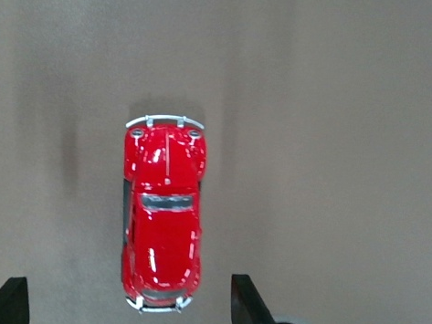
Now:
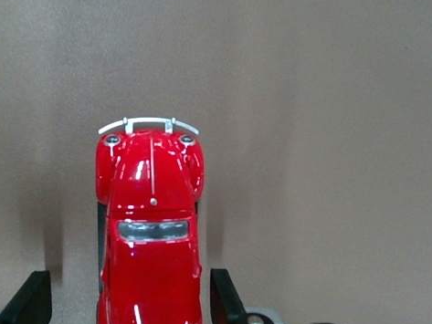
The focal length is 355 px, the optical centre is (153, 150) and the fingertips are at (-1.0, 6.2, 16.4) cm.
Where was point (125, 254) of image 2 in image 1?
[146, 219]
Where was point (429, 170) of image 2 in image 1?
[391, 158]
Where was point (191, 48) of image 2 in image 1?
[200, 58]
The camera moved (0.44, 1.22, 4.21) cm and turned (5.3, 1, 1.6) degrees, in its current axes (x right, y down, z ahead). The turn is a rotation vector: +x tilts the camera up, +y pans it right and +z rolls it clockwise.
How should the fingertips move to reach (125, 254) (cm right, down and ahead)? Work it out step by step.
In image 1: (146, 219)
Lens distortion: small
Corrected for the turn = (146, 219) rotated by (-5.3, -1, -1.6) degrees = (142, 254)
Shift in x = 142 - 125 = 17 px
Pixels from centre = 142 - 153 = -11 px
Depth = (focal length * move right - pixels from centre * move ahead) / shift = (355 * 0.44 - (-11) * 4.21) / 17 = (156.2 - (-46.31)) / 17 = 202.51 / 17 = 11.9 cm
Right of the camera = (x - centre x) * depth / focal length = (125 - 153) * 11.9 / 355 = -0.9 cm
Down from the camera = (y - centre y) * depth / focal length = (254 - 150) * 11.9 / 355 = 3.5 cm
Offset = (right, down, depth) - fingertips = (-0.9, 3.5, 11.9) - (-1.0, 6.2, 16.4) = (0.1, -2.7, -4.5) cm
Is that point where the fingertips would close? no
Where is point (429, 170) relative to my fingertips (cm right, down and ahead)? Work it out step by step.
In image 1: (391, 158)
Lens distortion: small
Corrected for the turn = (391, 158) rotated by (-5.3, -1, -1.6) degrees = (384, 184)
Shift in x = 384 - 429 = -45 px
Pixels from centre = 384 - 153 = 231 px
Depth = (focal length * move right - pixels from centre * move ahead) / shift = (355 * 0.44 - 231 * 4.21) / (-45) = (156.2 - 972.51) / (-45) = -816.31 / (-45) = 18.1 cm
Right of the camera ≈ 14.2 cm
Down from the camera ≈ 1.0 cm
Offset = (right, down, depth) - fingertips = (14.2, 1.0, 18.1) - (-1.0, 6.2, 16.4) = (15.2, -5.2, 1.7) cm
Is that point where the fingertips would close? no
